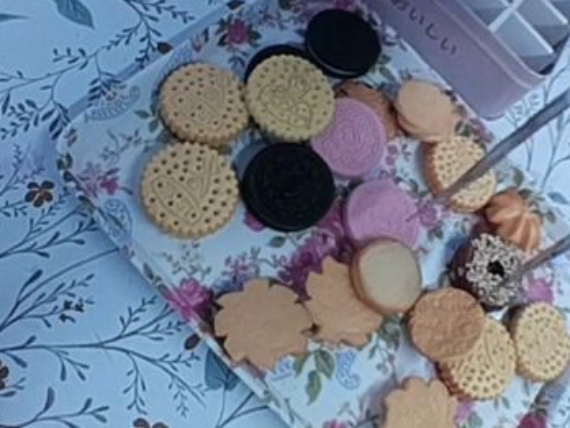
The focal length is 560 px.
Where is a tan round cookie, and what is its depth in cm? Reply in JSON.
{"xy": [189, 186], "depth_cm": 26.5}
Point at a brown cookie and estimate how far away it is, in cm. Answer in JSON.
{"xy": [262, 322], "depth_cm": 24.8}
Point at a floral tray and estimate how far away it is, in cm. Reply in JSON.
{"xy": [328, 392], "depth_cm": 25.8}
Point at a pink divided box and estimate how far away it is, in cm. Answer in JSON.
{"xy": [492, 22], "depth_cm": 31.4}
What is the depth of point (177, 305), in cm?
24.2
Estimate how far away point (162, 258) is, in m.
0.262
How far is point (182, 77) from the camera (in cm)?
28.5
